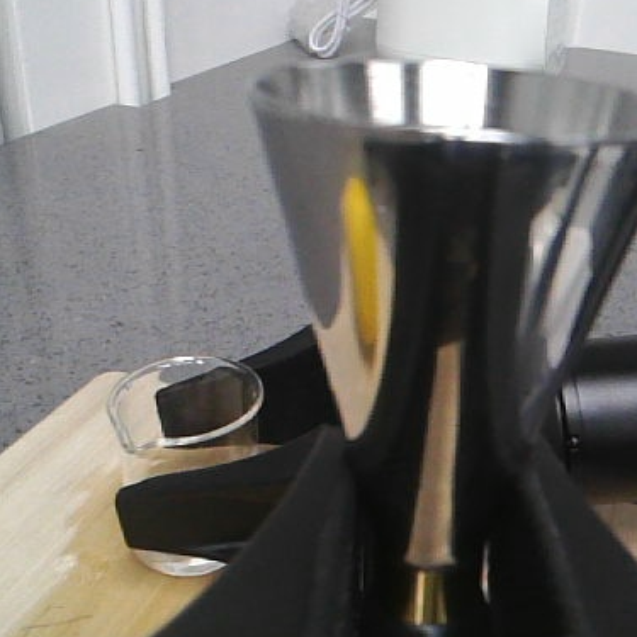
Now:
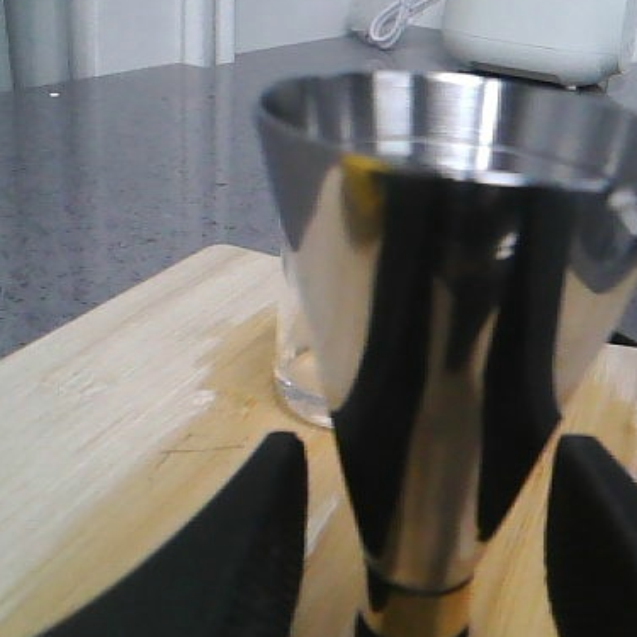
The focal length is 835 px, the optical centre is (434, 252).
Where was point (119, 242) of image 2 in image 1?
[29, 358]
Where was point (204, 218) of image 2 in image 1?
[111, 318]
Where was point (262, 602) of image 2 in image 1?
on the gripper
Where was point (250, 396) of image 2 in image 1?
[105, 559]
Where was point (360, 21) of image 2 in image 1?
[301, 29]
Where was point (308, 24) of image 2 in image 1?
[247, 40]
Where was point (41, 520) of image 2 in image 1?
out of view
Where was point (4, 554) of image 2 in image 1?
out of view
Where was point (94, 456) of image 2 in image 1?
out of view
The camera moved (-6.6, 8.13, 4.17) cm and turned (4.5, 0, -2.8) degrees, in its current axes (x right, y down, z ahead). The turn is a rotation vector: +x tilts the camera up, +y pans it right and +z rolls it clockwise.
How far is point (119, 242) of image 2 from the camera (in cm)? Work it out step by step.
In image 1: (29, 358)
Lens distortion: small
Corrected for the turn = (29, 358) rotated by (-4.5, 0, 2.8) degrees = (18, 405)
Disparity in y = 405 - 242 = 163 px
Pixels from centre = 405 - 252 = 153 px
Depth = (focal length * move down - pixels from centre * move ahead) / disparity = (835 * 8.13 - 153 * 4.17) / 163 = (6788.55 - 638.01) / 163 = 6150.54 / 163 = 37.7 cm
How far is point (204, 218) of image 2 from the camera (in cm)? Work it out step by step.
In image 1: (111, 318)
Lens distortion: small
Corrected for the turn = (111, 318) rotated by (-4.5, 0, 2.8) degrees = (104, 368)
Disparity in y = 368 - 218 = 150 px
Pixels from centre = 368 - 252 = 116 px
Depth = (focal length * move down - pixels from centre * move ahead) / disparity = (835 * 8.13 - 116 * 4.17) / 150 = (6788.55 - 483.72) / 150 = 6304.83 / 150 = 42.0 cm
